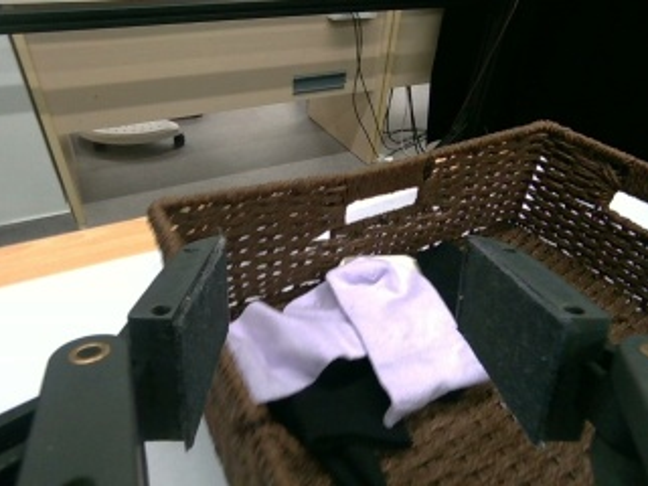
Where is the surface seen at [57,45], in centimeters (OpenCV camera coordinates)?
(-74.4, -55.2, 117.7)

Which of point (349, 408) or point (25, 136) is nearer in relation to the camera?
point (349, 408)

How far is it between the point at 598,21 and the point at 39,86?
5.173ft

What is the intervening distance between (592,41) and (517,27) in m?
0.226

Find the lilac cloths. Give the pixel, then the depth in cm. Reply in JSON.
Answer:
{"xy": [395, 325], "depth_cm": 32.6}

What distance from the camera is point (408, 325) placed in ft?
1.075

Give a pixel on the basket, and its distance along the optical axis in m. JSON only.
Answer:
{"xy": [495, 183], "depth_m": 0.440}

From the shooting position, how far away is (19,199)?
1330 mm

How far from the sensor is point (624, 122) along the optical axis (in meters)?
1.271

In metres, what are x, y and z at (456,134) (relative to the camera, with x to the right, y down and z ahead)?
(0.477, -0.392, 1.619)

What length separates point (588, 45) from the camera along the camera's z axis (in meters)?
1.300

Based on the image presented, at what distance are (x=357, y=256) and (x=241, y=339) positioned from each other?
133mm

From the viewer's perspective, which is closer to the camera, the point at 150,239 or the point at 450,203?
the point at 450,203

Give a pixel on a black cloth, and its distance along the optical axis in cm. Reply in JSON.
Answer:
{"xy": [339, 403], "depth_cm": 28.9}

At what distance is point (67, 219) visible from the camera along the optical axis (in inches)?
56.75

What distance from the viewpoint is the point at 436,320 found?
1.095ft

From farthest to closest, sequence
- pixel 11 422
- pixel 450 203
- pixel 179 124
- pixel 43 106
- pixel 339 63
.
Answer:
1. pixel 179 124
2. pixel 339 63
3. pixel 43 106
4. pixel 450 203
5. pixel 11 422

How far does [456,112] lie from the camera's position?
1.680 metres

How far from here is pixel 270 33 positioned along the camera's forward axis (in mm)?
1424

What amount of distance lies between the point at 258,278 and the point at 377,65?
1497 millimetres
